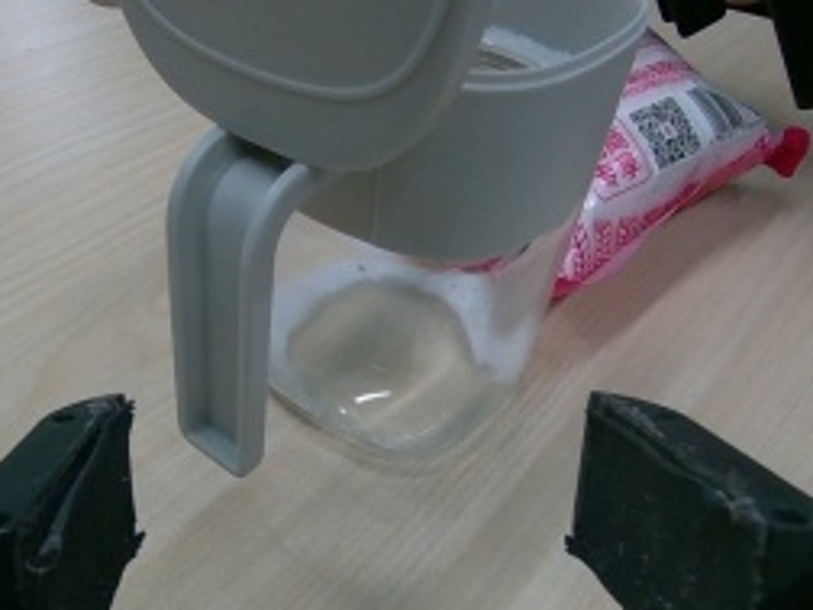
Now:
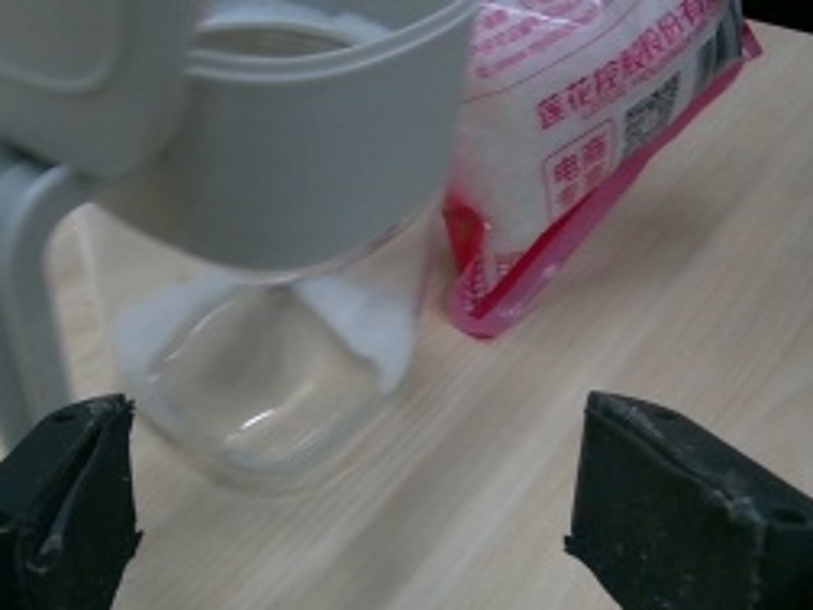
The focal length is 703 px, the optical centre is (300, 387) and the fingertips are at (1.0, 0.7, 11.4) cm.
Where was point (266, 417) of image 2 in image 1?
[397, 402]
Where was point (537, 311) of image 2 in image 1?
[639, 308]
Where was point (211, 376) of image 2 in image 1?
[340, 362]
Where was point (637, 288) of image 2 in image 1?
[733, 286]
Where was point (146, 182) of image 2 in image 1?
[364, 178]
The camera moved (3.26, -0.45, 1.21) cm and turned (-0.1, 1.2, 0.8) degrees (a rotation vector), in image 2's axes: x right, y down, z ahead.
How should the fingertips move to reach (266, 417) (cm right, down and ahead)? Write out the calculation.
Match in image 1: (397, 402)
Lens distortion: small
With the camera's turn undone = (397, 402) rotated by (0.1, -1.2, -0.8) degrees = (382, 399)
Parallax in x = 382 − 266 = 116 px
Pixels from centre = 382 − 300 = 82 px
Depth = (focal length × move right − pixels from centre × move ahead) ÷ parallax = (703 × 3.26 − 82 × 1.21) ÷ 116 = (2291.78 − 99.22) ÷ 116 = 2192.56 ÷ 116 = 18.9 cm
Right of the camera = (x − centre x) × depth ÷ focal length = (266 − 300) × 18.9 ÷ 703 = -0.9 cm
Down from the camera = (y − centre y) × depth ÷ focal length = (417 − 387) × 18.9 ÷ 703 = 0.8 cm
Offset = (right, down, depth) − fingertips = (-0.9, 0.8, 18.9) − (1.0, 0.7, 11.4) = (-1.9, 0.1, 7.5) cm
Would closing now pinch that exact spot? no
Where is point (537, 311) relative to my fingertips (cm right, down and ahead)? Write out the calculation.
Match in image 1: (639, 308)
Lens distortion: small
With the camera's turn undone = (639, 308) rotated by (0.1, -1.2, -0.8) degrees = (620, 303)
Parallax in x = 620 − 537 = 83 px
Pixels from centre = 620 − 300 = 320 px
Depth = (focal length × move right − pixels from centre × move ahead) ÷ parallax = (703 × 3.26 − 320 × 1.21) ÷ 83 = (2291.78 − 387.2) ÷ 83 = 1904.58 ÷ 83 = 22.9 cm
Right of the camera = (x − centre x) × depth ÷ focal length = (537 − 300) × 22.9 ÷ 703 = 7.7 cm
Down from the camera = (y − centre y) × depth ÷ focal length = (311 − 387) × 22.9 ÷ 703 = -2.5 cm
Offset = (right, down, depth) − fingertips = (7.7, -2.5, 22.9) − (1.0, 0.7, 11.4) = (6.7, -3.2, 11.5) cm
Would closing now pinch that exact spot? no
